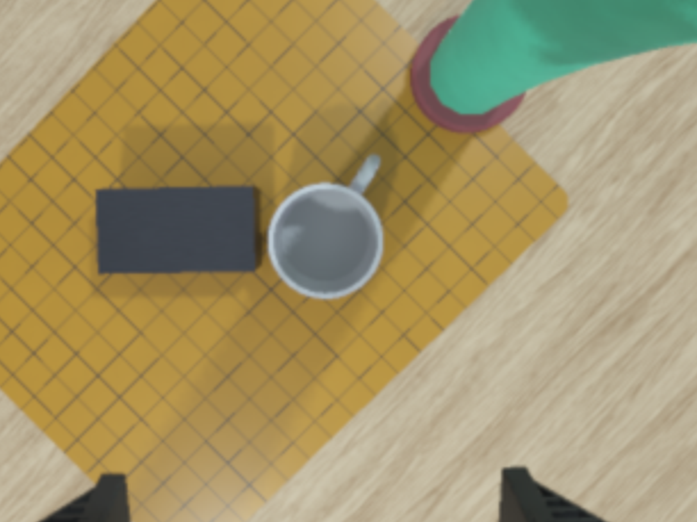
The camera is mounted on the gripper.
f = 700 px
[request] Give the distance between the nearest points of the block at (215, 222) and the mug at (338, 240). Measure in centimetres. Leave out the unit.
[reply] 1.1
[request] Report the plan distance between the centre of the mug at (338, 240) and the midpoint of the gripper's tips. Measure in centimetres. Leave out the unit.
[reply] 5.6
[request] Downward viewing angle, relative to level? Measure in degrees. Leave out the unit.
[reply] 86
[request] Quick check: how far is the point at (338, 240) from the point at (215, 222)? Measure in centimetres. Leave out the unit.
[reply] 10.9
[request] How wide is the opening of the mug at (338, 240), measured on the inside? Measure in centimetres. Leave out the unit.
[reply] 7.4
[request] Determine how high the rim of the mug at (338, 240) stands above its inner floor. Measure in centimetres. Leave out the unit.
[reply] 7.3
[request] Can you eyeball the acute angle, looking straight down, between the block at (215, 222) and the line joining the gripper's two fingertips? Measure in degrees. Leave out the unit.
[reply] 0
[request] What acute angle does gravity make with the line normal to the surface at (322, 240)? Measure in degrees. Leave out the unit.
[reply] 0
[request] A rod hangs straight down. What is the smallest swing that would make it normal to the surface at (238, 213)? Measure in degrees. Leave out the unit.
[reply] 0
